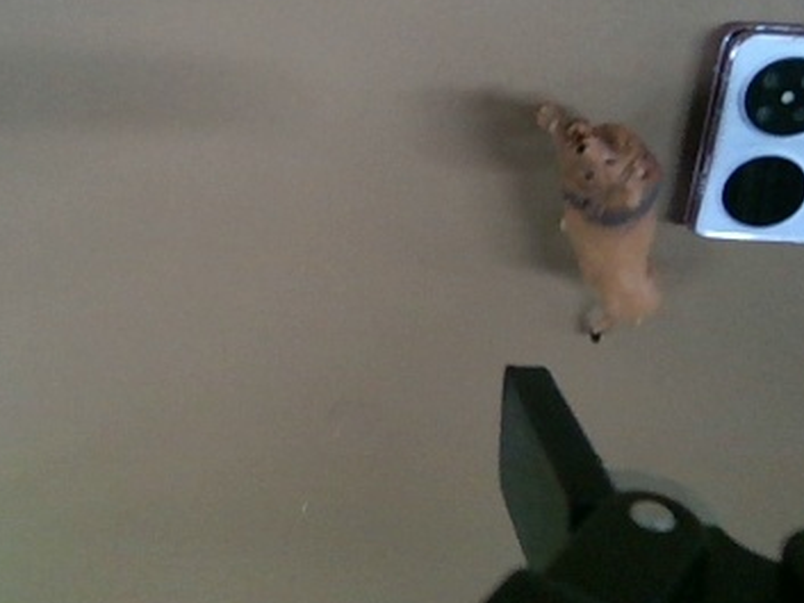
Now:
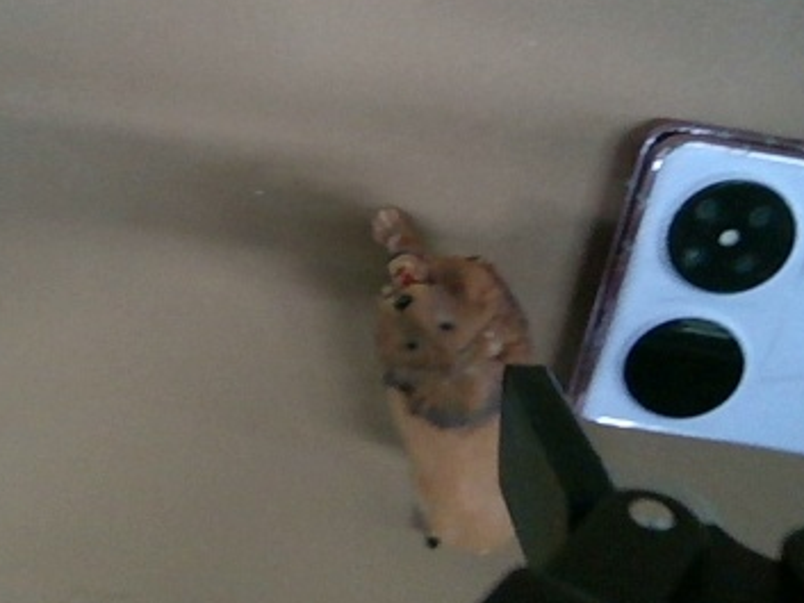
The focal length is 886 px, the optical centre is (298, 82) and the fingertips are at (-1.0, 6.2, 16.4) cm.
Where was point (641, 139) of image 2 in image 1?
[721, 37]
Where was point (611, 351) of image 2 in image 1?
[712, 185]
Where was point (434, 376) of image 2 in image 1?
[605, 191]
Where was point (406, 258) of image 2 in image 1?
[578, 123]
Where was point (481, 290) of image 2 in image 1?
[626, 140]
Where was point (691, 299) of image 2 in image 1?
[765, 142]
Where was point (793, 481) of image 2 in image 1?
out of view
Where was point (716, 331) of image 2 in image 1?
[785, 163]
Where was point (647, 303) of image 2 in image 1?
[735, 148]
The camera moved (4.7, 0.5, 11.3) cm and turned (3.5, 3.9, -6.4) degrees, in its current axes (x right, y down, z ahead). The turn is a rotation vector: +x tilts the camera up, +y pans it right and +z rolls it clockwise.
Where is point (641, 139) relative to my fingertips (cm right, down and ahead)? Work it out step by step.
Same point in image 1: (721, 37)
Lens distortion: small
With the camera's turn undone = (721, 37) rotated by (-3.5, -3.9, 6.4) degrees = (649, 134)
Parallax in x = 649 - 641 = 8 px, too small to triangulate
Depth by eye ≈ 23.1 cm
Right of the camera = (x - centre x) · depth / focal length = (641 - 298) · 23.1 / 886 = 8.9 cm
Down from the camera = (y - centre y) · depth / focal length = (139 - 82) · 23.1 / 886 = 1.5 cm
From the fingertips = (right, down, depth) - fingertips = (8.9, 1.5, 23.1) - (-1.0, 6.2, 16.4) = (9.9, -4.7, 6.7) cm
Between the fingers? no
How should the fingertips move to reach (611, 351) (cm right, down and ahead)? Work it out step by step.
Same point in image 1: (712, 185)
Lens distortion: small
With the camera's turn undone = (712, 185) rotated by (-3.5, -3.9, 6.4) degrees = (628, 278)
Parallax in y = 278 - 351 = -73 px
Pixels from centre = 278 - 82 = 196 px
Depth = (focal length · move down - pixels from centre · move ahead) / parallax = (886 · 0.5 - 196 · 11.3) / (-73) = (443 - 2214.8) / (-73) = -1771.8 / (-73) = 24.3 cm
Right of the camera = (x - centre x) · depth / focal length = (611 - 298) · 24.3 / 886 = 8.6 cm
Down from the camera = (y - centre y) · depth / focal length = (351 - 82) · 24.3 / 886 = 7.4 cm
From the fingertips = (right, down, depth) - fingertips = (8.6, 7.4, 24.3) - (-1.0, 6.2, 16.4) = (9.6, 1.2, 7.9) cm
Between the fingers? no
